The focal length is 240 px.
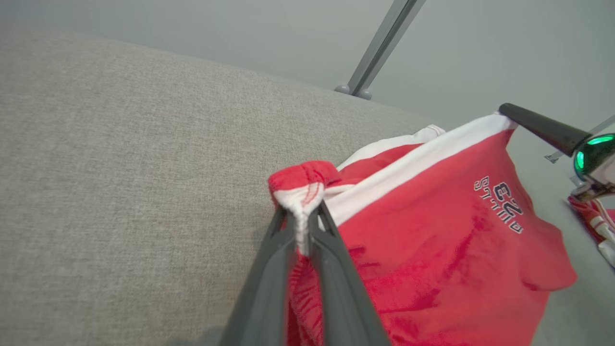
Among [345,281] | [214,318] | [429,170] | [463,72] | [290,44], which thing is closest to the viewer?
[345,281]

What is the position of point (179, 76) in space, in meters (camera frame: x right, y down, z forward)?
(-0.118, -0.098, 0.212)

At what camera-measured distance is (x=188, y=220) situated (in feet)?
0.431

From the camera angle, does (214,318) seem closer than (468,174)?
Yes

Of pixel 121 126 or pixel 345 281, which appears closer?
pixel 345 281

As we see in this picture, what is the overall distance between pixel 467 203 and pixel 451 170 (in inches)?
1.46

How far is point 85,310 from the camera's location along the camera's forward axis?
0.094 meters

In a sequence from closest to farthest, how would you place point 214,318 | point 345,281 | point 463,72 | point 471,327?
point 345,281, point 214,318, point 471,327, point 463,72

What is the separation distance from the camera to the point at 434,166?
0.614ft

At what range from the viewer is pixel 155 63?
0.699ft

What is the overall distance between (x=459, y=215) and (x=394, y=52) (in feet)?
1.684

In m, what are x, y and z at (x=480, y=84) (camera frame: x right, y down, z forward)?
(0.504, -0.285, 0.668)

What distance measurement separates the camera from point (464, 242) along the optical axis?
18.2 centimetres

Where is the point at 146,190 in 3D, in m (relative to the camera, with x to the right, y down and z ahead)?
(-0.093, 0.005, 0.134)

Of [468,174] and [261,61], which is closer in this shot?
[468,174]

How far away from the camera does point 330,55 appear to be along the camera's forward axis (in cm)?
54.0

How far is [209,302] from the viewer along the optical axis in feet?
0.365

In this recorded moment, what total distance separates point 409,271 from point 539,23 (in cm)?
77.5

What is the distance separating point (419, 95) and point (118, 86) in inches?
28.01

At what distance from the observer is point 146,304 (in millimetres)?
102

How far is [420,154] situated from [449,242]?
71 millimetres

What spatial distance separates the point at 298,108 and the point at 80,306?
0.216 metres

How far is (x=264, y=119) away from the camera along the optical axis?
0.211 m
